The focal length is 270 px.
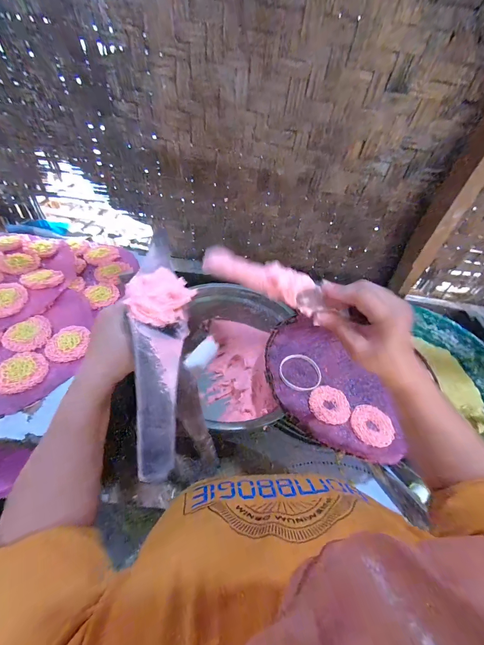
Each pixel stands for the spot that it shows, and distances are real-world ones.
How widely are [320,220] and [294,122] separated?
0.865 feet

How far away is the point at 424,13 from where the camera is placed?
1.653 feet

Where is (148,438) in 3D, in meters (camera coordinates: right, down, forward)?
(-0.066, 0.083, 0.194)

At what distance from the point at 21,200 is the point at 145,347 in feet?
3.484

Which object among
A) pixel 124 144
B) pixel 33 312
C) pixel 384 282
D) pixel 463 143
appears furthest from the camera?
pixel 384 282

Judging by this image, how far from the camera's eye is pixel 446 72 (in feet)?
1.859

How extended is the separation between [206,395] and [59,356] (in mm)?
353

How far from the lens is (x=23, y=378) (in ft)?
1.491

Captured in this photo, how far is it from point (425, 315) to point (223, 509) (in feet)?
2.706

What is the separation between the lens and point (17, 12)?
0.583 meters

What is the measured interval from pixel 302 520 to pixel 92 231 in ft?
3.699

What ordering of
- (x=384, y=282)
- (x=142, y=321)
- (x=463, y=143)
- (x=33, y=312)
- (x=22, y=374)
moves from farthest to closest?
1. (x=384, y=282)
2. (x=463, y=143)
3. (x=33, y=312)
4. (x=22, y=374)
5. (x=142, y=321)

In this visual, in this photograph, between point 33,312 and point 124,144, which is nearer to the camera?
point 33,312

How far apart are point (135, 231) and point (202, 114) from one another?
51.2cm

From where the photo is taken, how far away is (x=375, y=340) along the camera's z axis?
275mm

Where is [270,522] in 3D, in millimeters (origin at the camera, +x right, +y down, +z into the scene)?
(27, 195, 267)

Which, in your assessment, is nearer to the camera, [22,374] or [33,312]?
[22,374]

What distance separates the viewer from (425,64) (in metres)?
0.560

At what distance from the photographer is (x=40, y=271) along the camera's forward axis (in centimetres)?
60.4

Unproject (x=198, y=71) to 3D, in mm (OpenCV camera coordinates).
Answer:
(-98, -562, 612)

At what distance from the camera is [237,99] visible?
63.5 cm

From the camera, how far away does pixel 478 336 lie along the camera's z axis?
784mm

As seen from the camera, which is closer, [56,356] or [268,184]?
[56,356]
